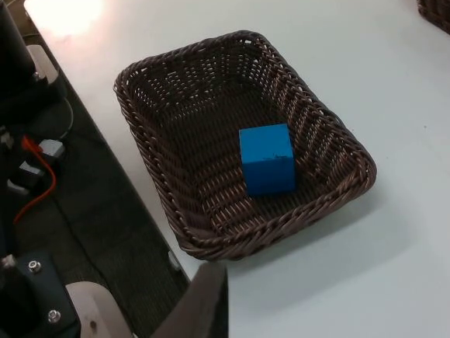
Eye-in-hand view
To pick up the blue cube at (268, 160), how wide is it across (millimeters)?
49 mm
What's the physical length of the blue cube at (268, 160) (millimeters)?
69 mm
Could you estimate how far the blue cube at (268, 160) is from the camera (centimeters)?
44.8 cm
